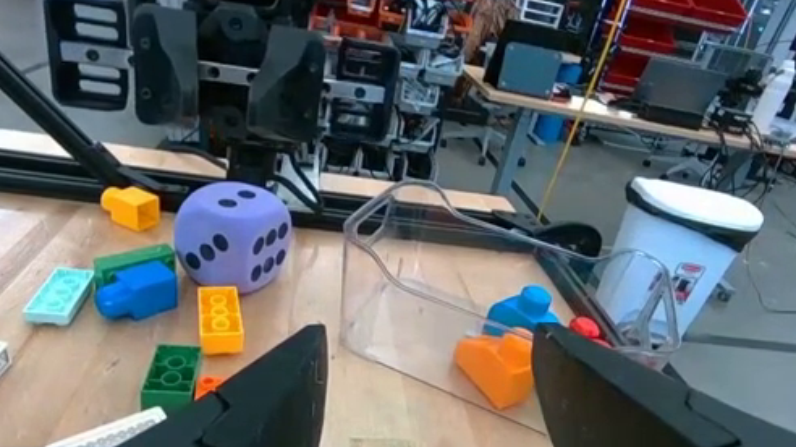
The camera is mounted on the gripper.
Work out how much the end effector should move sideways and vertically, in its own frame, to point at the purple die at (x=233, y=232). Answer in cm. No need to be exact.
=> left by 13 cm, down by 8 cm
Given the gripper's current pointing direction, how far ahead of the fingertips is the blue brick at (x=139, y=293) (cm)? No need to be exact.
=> 28 cm
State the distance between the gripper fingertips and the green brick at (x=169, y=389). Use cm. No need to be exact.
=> 28 cm
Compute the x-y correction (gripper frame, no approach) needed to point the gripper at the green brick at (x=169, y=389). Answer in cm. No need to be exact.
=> left by 15 cm, down by 15 cm
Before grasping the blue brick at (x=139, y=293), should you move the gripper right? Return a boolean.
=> false
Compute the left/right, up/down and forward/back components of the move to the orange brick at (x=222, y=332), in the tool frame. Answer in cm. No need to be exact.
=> left by 13 cm, down by 14 cm, forward by 26 cm
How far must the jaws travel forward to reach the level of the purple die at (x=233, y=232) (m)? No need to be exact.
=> 0.33 m
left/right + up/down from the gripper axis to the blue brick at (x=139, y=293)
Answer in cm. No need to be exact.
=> left by 20 cm, down by 12 cm
